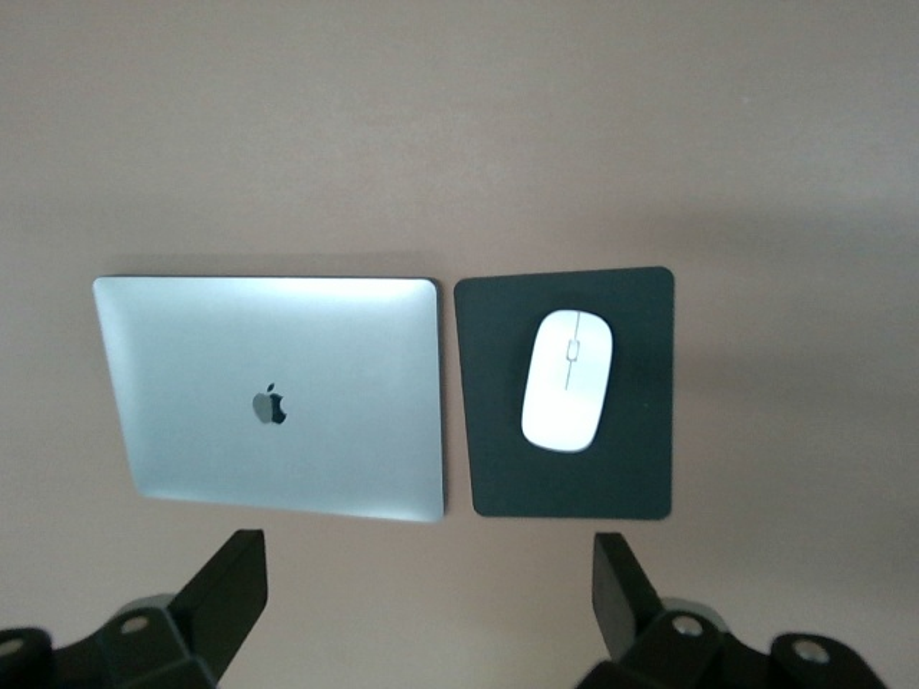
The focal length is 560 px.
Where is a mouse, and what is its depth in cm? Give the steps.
Position in the image: (572, 348)
Opposite edges: (555, 451), (580, 310)
Size in the image = sqrt((580 - 555)^2 + (451 - 310)^2) = 143 px
True size: about 11.3 cm
Depth = focal length * true size / size in the image = 560 * 11.3 / 143 = 44.3 cm
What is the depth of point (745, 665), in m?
0.101
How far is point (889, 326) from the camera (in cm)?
39.0
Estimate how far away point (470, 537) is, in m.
0.491
